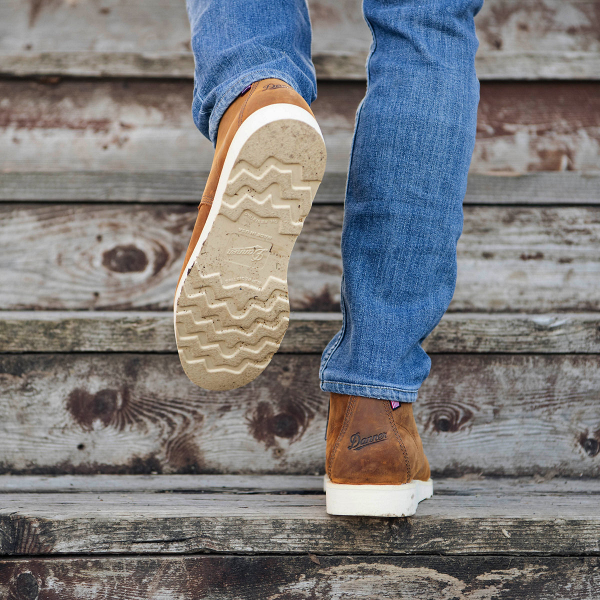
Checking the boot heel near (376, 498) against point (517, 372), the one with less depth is the boot heel near (376, 498).
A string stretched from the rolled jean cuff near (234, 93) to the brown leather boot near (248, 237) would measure 13.6 centimetres.
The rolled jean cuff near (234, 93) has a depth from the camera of 74.2 centimetres.
